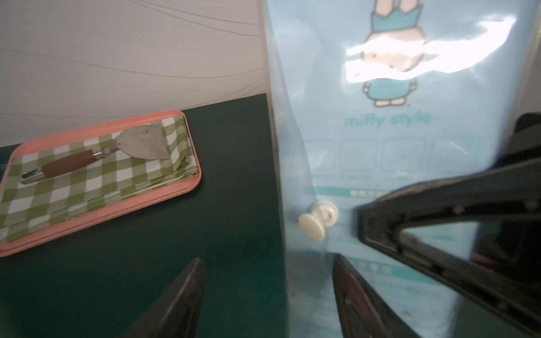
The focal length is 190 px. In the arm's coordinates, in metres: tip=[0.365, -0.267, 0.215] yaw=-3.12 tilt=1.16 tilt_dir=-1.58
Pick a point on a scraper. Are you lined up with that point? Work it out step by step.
Scraper: at (139, 141)
Spot straight below the gripper: (257, 308)
Offset right in the picture ≈ -0.237 m
Offset up in the picture ≈ 0.245 m
Picture right, in the arm's axes = (cos(yaw), sin(yaw)) = (cos(-3.12), sin(-3.12)) = (-1.000, -0.022)
Picture up, in the arm's axes = (-sin(yaw), cos(yaw)) = (0.022, -1.000)
Move = offset right * picture right + offset up * picture up = -0.237 * (-1.000, -0.022) + 0.245 * (0.022, -1.000) = (0.242, -0.240) m
New position = tip + move = (0.365, -0.267) + (0.242, -0.240) = (0.607, -0.507) m
Length of the move = sqrt(0.242^2 + (-0.240)^2) = 0.341 m
Lined up (within 0.02 m)? 0.341 >= 0.02, so no
